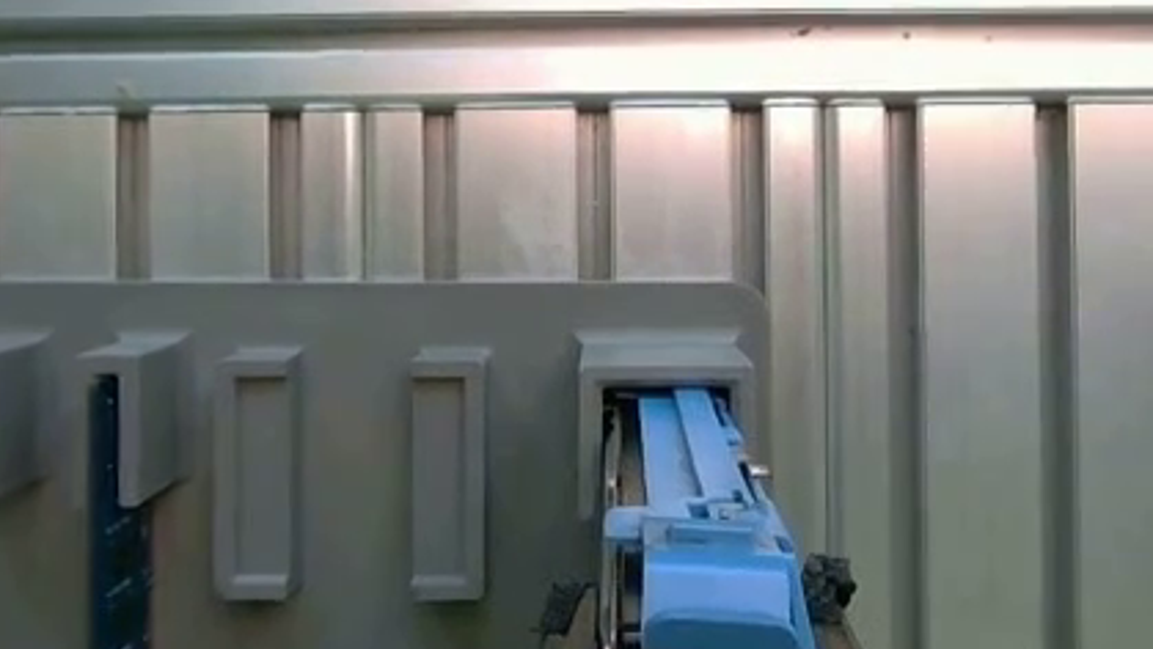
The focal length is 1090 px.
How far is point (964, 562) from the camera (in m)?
0.280
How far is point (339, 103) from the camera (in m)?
0.281
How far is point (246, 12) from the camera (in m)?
0.279
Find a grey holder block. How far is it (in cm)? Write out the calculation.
Position in the image: (447, 375)
Edges: (449, 350), (449, 600)
Span in pixels = 600 − 350 = 250 px
Actual span ≈ 6.0 cm
Distance from the camera = focal length × actual span ÷ span in pixels = 1090 × 6.0 ÷ 250 = 26.2 cm
